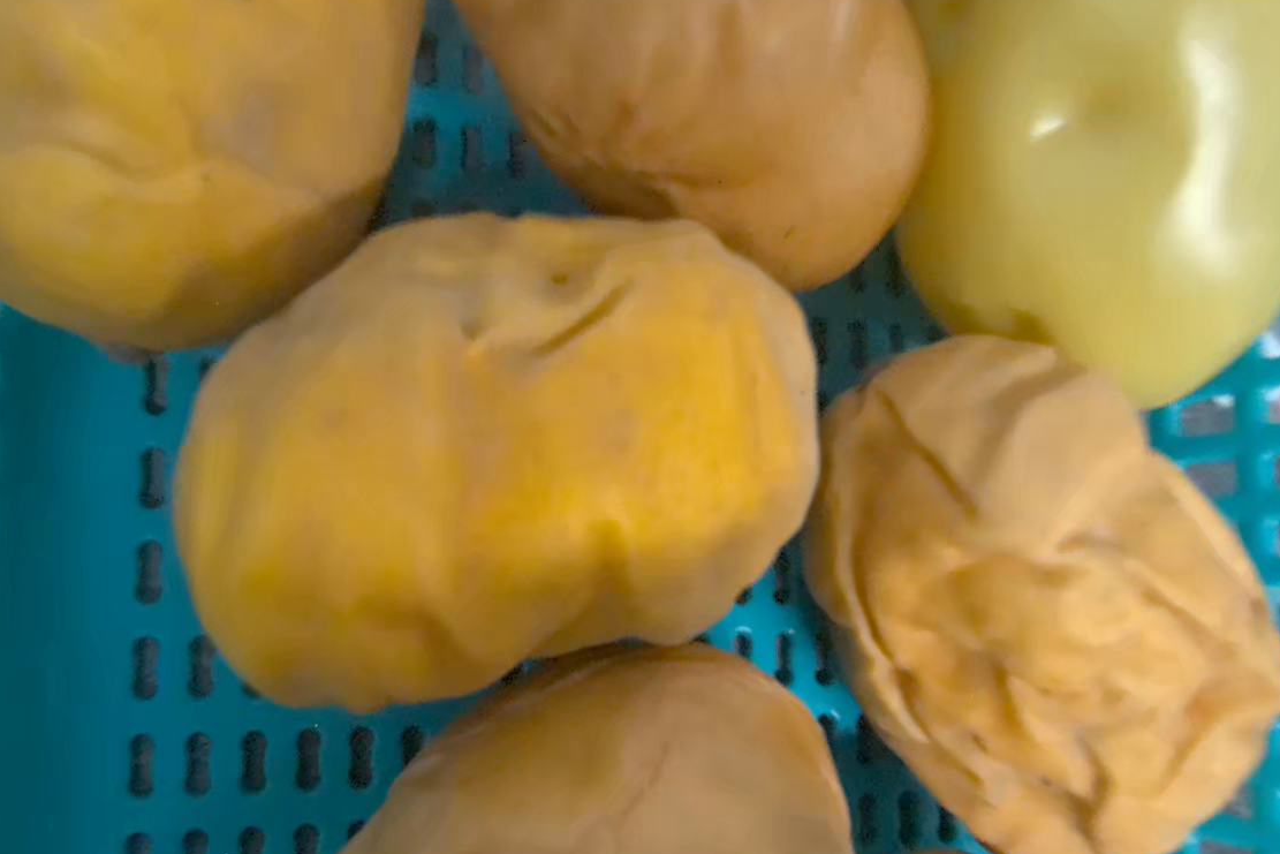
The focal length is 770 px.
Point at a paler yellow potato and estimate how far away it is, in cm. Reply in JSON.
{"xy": [495, 465], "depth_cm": 8.0}
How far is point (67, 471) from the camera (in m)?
0.130
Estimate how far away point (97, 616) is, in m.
0.130
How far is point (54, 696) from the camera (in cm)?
12.8
